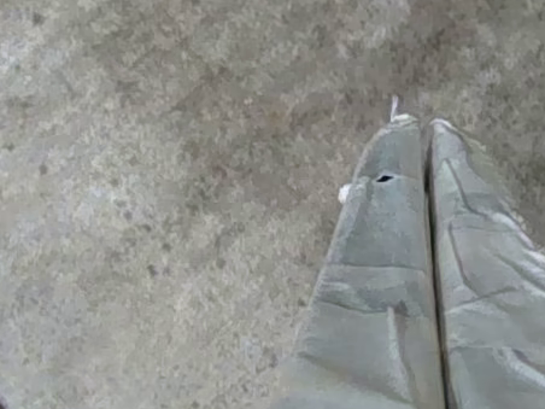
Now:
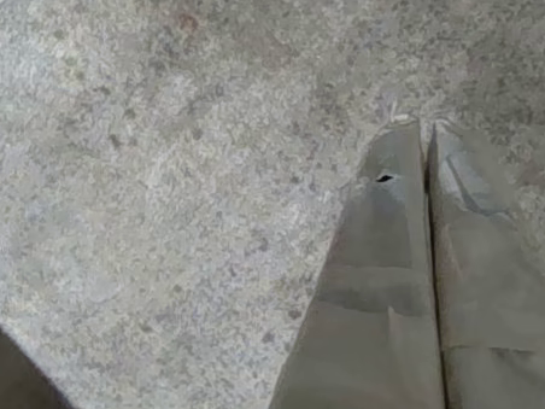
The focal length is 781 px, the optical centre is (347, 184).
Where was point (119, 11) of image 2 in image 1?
[165, 163]
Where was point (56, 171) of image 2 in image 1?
[98, 297]
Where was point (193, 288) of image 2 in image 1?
[209, 404]
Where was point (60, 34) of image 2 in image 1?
[115, 182]
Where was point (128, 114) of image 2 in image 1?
[164, 247]
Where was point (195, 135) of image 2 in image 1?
[219, 265]
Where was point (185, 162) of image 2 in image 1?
[209, 288]
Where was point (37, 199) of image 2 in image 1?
[80, 322]
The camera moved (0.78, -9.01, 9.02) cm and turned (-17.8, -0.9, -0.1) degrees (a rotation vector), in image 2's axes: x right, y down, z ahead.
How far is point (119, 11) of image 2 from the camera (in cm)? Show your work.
Same point in image 1: (165, 163)
Lens distortion: small
With the camera's turn undone = (165, 163) rotated by (17.8, 0.9, 0.1) degrees = (168, -90)
Parallax in y = -90 - 11 = -101 px
Pixels from centre = -90 - 184 = -274 px
Depth = (focal length * move down - pixels from centre * move ahead) / parallax = (781 * (-9.01) - (-274) * 9.02) / (-101) = (-7036.81 - (-2471.48)) / (-101) = -4565.33 / (-101) = 45.2 cm
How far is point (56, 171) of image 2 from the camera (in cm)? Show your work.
Same point in image 1: (98, 297)
Lens distortion: small
With the camera's turn undone = (98, 297) rotated by (17.8, 0.9, 0.1) degrees = (111, 52)
Parallax in y = 52 - 171 = -119 px
Pixels from centre = 52 - 184 = -132 px
Depth = (focal length * move down - pixels from centre * move ahead) / parallax = (781 * (-9.01) - (-132) * 9.02) / (-119) = (-7036.81 - (-1190.64)) / (-119) = -5846.17 / (-119) = 49.1 cm
